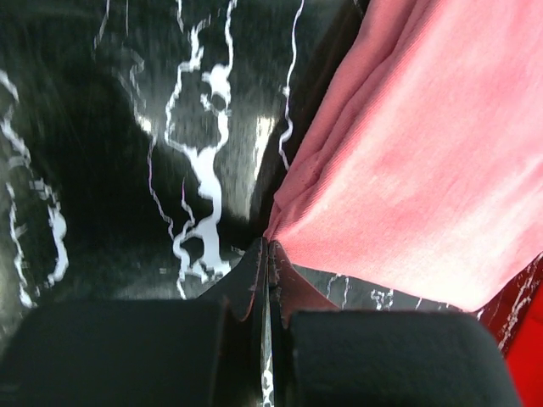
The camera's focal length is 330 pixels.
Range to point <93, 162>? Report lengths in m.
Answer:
0.104 m.
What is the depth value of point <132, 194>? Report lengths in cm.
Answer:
11.4 cm.
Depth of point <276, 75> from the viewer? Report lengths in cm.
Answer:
12.6 cm.
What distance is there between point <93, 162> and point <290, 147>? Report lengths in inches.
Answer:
3.0 in.
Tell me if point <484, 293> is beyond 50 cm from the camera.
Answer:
Nope.
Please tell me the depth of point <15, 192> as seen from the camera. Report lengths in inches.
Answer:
3.8 in.
